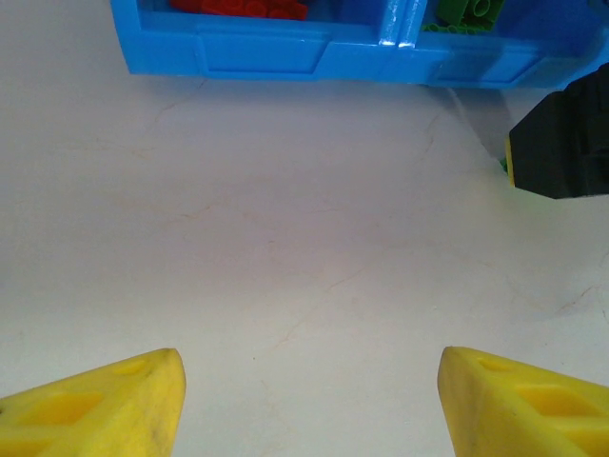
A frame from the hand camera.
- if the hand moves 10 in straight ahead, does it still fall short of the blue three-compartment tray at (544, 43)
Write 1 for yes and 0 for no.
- 0
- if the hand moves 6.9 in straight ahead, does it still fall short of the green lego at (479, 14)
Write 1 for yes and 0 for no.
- 1
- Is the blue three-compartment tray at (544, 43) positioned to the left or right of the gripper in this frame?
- right
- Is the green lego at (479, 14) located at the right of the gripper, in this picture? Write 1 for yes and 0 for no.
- 1
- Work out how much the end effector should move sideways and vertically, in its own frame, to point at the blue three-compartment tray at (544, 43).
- 6.1 in to the right, 3.0 in up
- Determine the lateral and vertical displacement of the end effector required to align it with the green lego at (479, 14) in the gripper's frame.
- 5.2 in to the right, 3.8 in up
